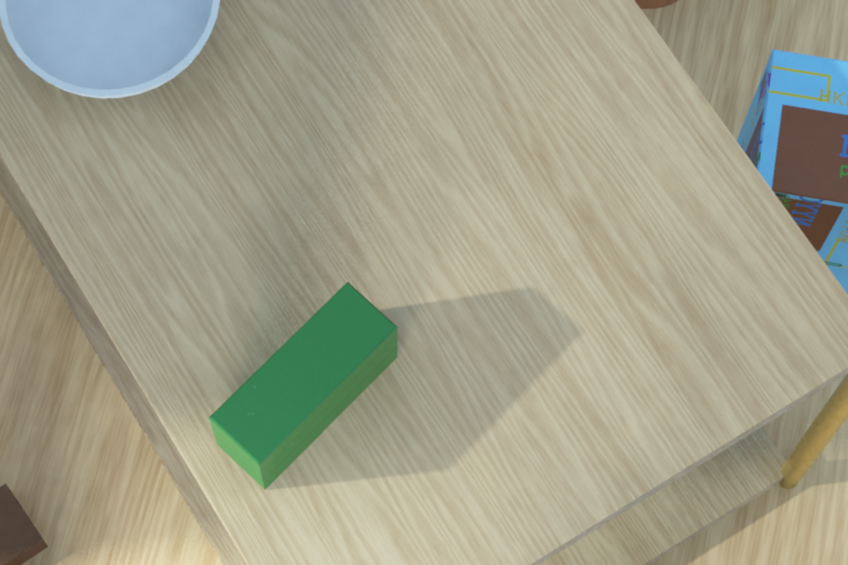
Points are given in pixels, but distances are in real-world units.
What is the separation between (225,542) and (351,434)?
22.8 centimetres

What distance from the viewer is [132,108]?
3.061 ft

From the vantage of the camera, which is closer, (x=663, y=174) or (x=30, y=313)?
(x=663, y=174)

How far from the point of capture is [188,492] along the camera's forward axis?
3.606 feet

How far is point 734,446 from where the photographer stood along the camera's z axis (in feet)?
3.646

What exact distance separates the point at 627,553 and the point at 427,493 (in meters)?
0.243

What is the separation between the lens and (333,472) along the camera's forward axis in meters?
0.880

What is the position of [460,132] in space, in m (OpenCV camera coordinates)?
(0.016, -0.066, 0.931)

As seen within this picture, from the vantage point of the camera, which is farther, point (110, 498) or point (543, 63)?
point (110, 498)

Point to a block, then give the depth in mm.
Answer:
(305, 385), 847 mm

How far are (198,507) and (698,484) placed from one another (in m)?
0.260

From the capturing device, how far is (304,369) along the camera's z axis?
0.850 metres

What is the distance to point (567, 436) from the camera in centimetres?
88.7

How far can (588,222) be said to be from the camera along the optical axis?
91.8 centimetres

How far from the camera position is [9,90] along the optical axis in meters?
0.935

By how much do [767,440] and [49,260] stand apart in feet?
1.291

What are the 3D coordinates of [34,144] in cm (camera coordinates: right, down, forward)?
(-17.0, -6.0, 92.7)
